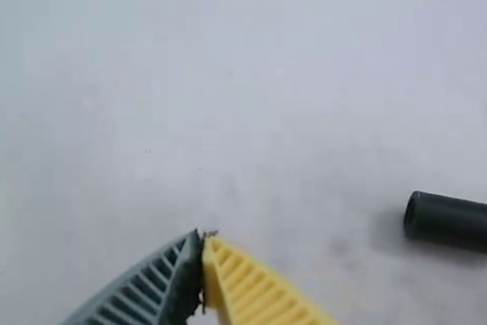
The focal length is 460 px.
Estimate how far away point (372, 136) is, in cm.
20.1
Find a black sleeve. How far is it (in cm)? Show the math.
Location: (460, 221)
Edges: (457, 247), (466, 201)
Size in pixels = sqrt((466 - 457)**2 + (247 - 201)**2) = 47 px
Actual size ~ 1.7 cm
Distance from the camera = focal length * actual size / size in pixels = 460 * 1.7 / 47 = 16.6 cm
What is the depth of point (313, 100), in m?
0.21
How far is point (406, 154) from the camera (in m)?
0.20
